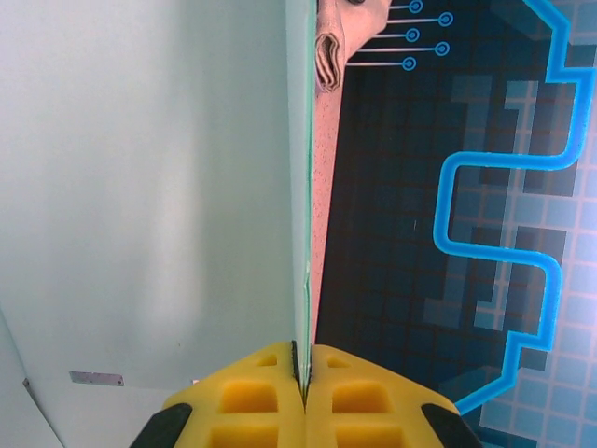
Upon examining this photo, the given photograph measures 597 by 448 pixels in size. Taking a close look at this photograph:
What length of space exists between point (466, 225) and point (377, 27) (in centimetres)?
26.2

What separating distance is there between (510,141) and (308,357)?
0.469 meters

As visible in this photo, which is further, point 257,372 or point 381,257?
point 381,257

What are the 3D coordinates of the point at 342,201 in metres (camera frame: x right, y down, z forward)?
(0.060, -0.037, 0.513)

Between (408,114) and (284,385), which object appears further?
(408,114)

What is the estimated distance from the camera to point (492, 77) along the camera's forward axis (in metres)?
0.449

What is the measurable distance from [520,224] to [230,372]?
472 mm

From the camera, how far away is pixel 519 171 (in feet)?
1.458

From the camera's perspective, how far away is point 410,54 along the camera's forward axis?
0.477m

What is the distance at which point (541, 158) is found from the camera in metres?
0.437

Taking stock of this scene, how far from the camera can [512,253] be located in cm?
45.1

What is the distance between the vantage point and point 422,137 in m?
0.477

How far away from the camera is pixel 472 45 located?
1.489 ft

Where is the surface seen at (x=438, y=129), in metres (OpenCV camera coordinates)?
(0.180, -0.127, 0.470)

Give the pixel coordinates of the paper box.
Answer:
(141, 187)

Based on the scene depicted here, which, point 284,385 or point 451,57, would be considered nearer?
point 284,385

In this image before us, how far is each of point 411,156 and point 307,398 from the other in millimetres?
458

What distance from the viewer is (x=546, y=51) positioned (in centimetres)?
43.0
